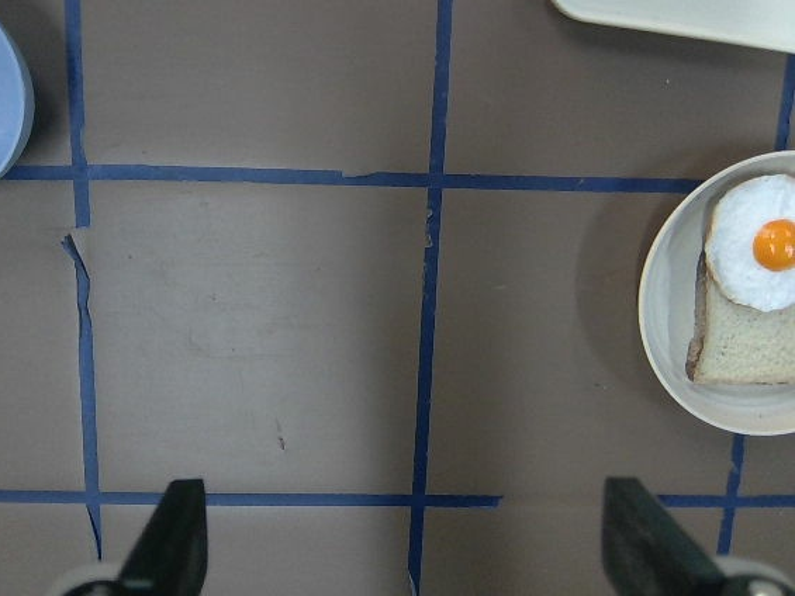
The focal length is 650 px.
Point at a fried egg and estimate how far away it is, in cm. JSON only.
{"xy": [749, 248], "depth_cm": 43.5}
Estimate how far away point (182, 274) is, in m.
0.45
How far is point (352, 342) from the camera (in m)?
0.47
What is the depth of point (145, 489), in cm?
48.0
